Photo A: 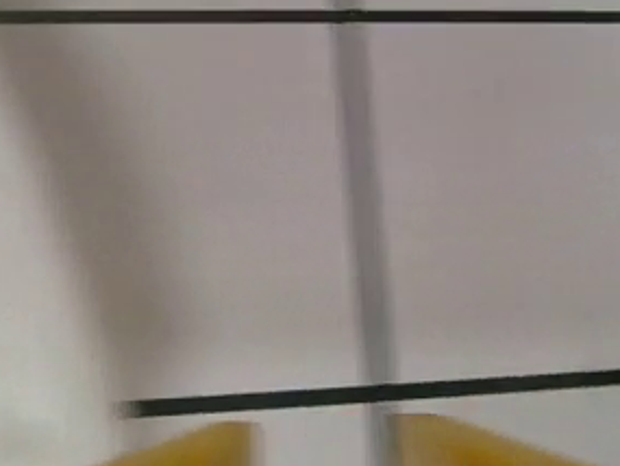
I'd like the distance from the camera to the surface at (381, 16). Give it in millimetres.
235 mm.
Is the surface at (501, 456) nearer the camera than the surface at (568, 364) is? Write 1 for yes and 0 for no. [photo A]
1
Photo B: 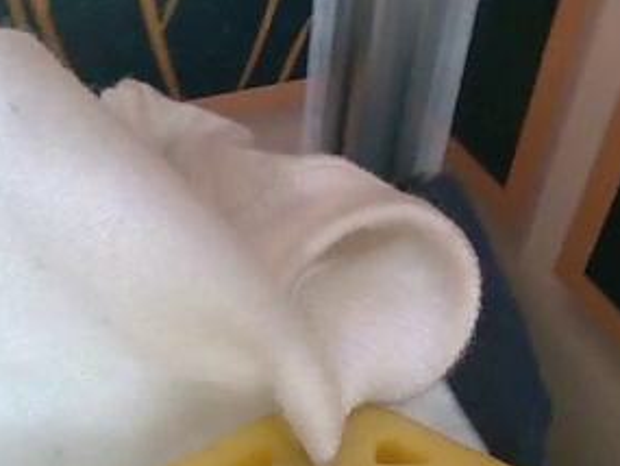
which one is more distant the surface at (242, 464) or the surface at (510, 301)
The surface at (510, 301).
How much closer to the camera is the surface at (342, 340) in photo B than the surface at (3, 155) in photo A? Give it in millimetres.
111 mm.
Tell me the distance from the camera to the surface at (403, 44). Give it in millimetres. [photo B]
299 mm.
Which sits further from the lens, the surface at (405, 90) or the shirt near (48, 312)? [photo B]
The surface at (405, 90).
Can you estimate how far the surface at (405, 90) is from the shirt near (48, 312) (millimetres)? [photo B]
218 mm.
